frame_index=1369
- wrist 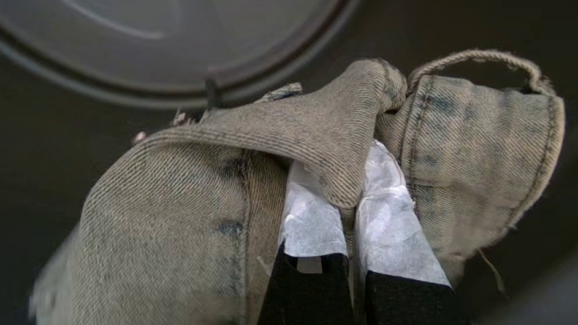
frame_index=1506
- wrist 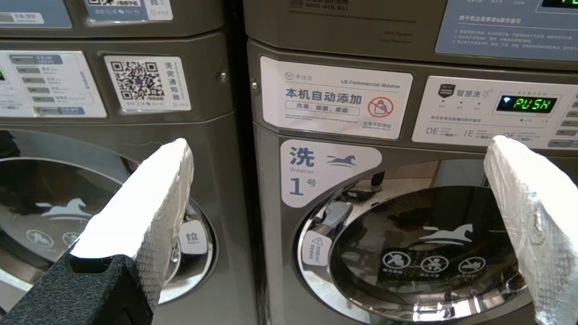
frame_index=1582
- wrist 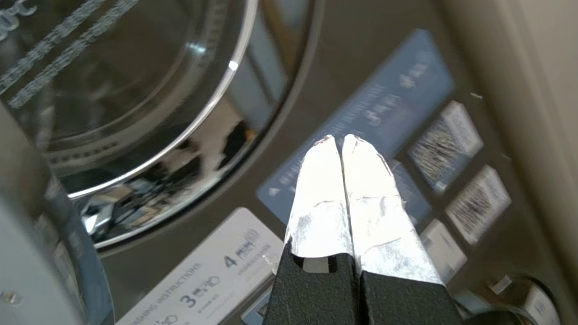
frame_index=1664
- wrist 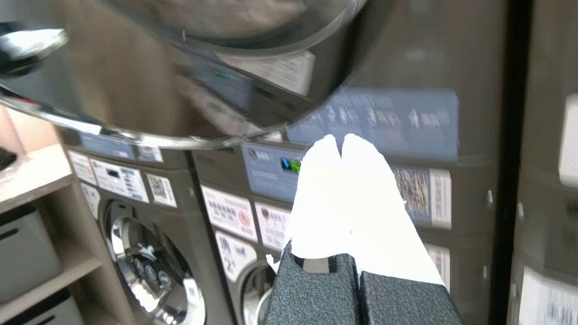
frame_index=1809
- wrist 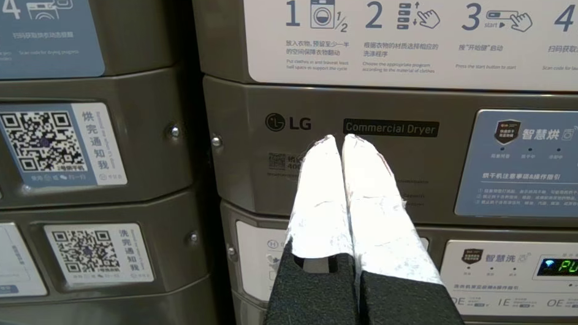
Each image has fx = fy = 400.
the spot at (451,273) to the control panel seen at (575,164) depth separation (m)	0.07
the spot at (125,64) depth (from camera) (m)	0.35
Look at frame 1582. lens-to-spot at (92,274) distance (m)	0.20
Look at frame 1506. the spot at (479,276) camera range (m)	0.79
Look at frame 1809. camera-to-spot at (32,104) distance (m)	0.35
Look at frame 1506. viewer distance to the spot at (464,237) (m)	0.72
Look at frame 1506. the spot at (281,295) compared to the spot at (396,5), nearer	spot at (396,5)
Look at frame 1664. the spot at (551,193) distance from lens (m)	0.45
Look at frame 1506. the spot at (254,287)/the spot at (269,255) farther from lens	spot at (254,287)
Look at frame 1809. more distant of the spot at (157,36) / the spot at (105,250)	spot at (105,250)
